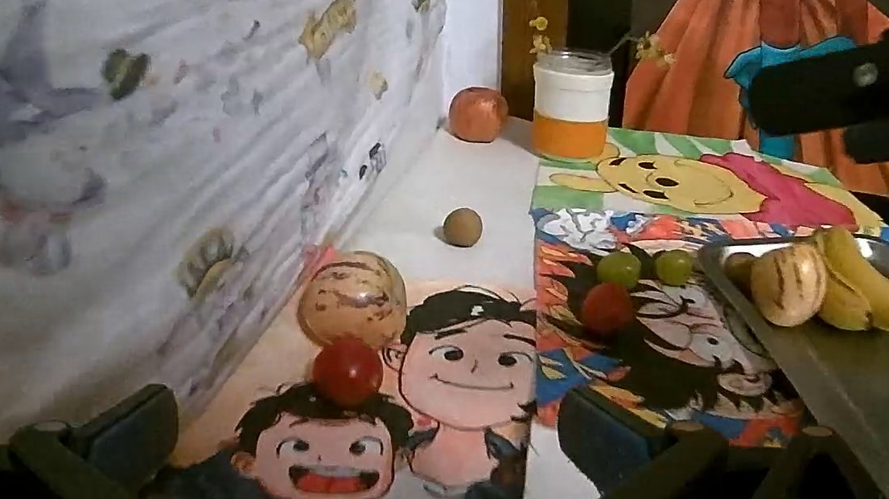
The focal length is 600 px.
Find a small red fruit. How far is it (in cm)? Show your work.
Location: (346, 369)
Endpoints: (317, 355), (379, 389)
Apparent span = √((379 - 317)² + (389 - 355)²) = 71 px
Physical span ≈ 3.1 cm
Distance from the camera = focal length × physical span / apparent span = 600 × 3.1 / 71 = 26.2 cm
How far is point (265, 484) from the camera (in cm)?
21.7
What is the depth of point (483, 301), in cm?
34.6
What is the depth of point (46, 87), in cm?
12.5
